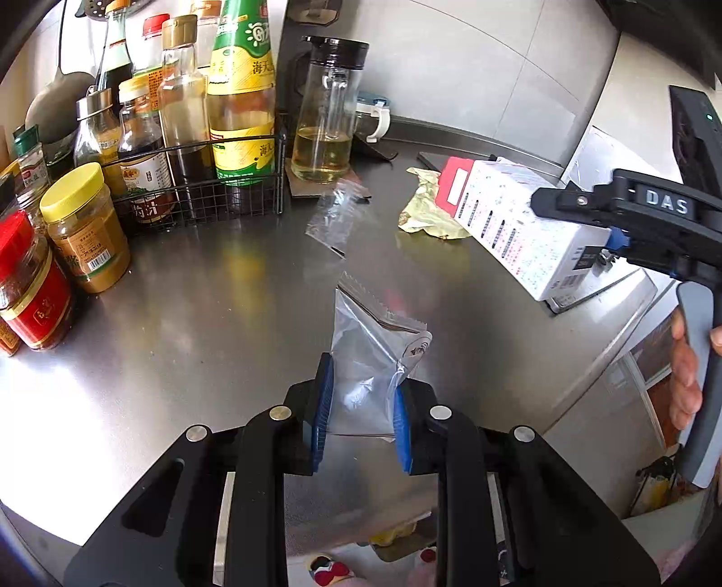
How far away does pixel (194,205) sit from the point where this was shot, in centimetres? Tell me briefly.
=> In camera coordinates, pixel (194,205) has a depth of 24.9 cm.
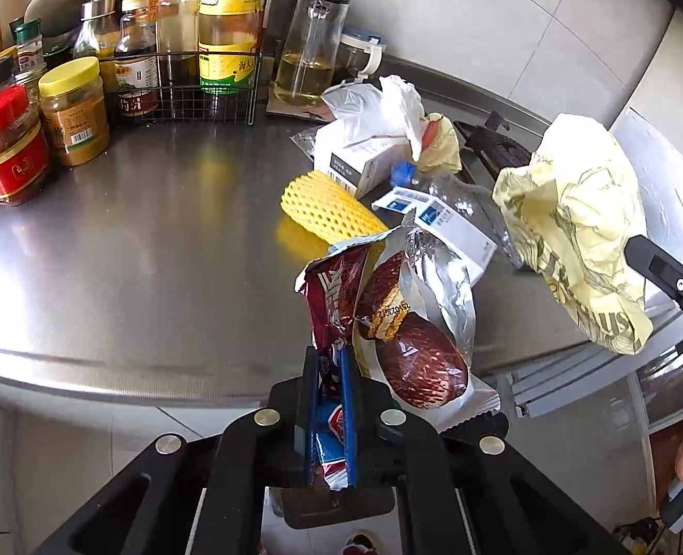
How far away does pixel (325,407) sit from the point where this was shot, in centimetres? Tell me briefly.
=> In camera coordinates, pixel (325,407) has a depth of 11.3 cm.
